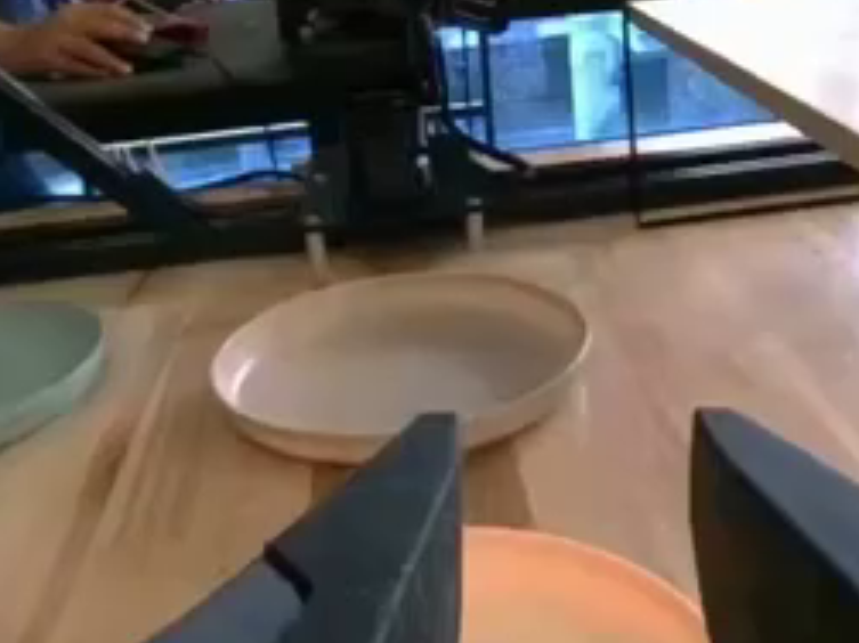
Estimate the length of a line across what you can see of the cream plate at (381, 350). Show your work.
Physical size ≈ 18.4 cm
Opposite edges: (217, 392), (587, 339)
Apparent size = √((587 - 217)² + (392 - 339)²) = 374 px
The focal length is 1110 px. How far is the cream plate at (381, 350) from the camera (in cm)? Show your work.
Distance from the camera = focal length · physical size / apparent size = 1110 · 18.4 / 374 = 54.6 cm
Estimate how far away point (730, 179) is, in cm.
76.6
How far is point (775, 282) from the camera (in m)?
0.63
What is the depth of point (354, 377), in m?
0.56
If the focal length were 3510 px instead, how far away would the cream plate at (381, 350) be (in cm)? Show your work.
Distance from the camera = focal length · physical size / apparent size = 3510 · 18.4 / 374 = 172.7 cm
